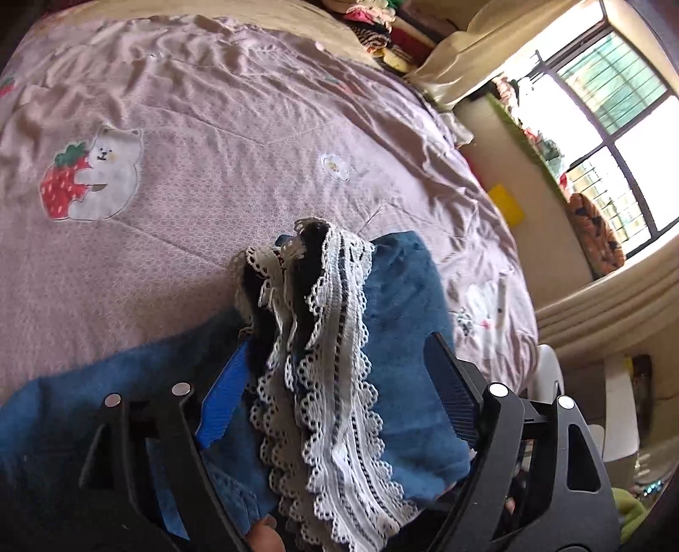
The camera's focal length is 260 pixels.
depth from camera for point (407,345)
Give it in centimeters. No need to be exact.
16 centimeters
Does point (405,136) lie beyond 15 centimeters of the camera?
yes
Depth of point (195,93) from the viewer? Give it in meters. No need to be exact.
0.18 meters
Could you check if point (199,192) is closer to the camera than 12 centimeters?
no
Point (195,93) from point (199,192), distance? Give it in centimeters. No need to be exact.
12 centimeters
